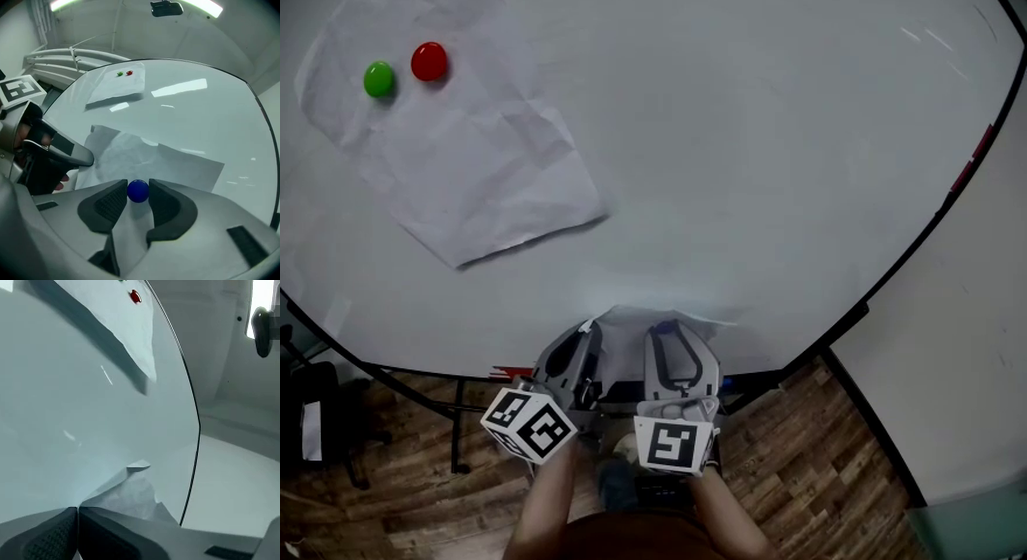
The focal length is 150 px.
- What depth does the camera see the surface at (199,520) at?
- 46.9 in.
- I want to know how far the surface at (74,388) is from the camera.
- 4.3 in.
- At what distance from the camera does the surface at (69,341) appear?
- 4.3 in.
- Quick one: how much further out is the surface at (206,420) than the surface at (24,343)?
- 85.0 in.
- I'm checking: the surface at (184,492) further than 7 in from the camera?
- Yes.
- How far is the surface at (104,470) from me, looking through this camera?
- 5.2 in.
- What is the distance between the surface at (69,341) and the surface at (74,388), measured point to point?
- 1.7 in.
